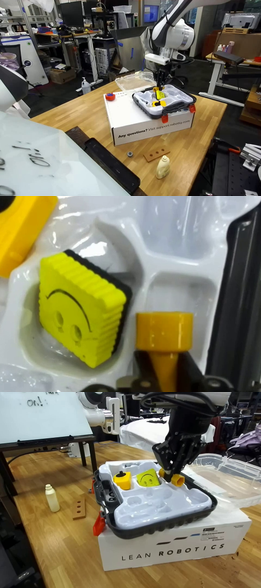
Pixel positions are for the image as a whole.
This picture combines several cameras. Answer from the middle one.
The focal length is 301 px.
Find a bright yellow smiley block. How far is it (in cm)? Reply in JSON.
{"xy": [80, 309], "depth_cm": 15.3}
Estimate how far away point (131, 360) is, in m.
0.172
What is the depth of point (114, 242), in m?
0.177
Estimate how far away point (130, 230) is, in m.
0.168
